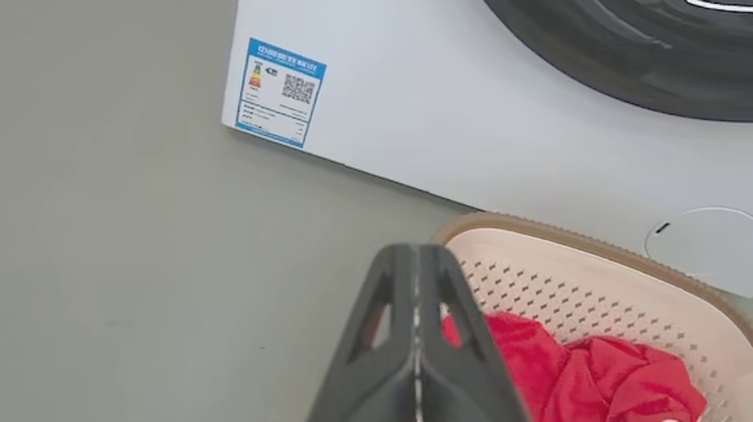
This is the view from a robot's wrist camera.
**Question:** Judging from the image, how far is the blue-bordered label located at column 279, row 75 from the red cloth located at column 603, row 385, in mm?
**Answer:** roughly 435 mm

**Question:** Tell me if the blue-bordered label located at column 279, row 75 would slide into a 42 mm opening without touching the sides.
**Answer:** no

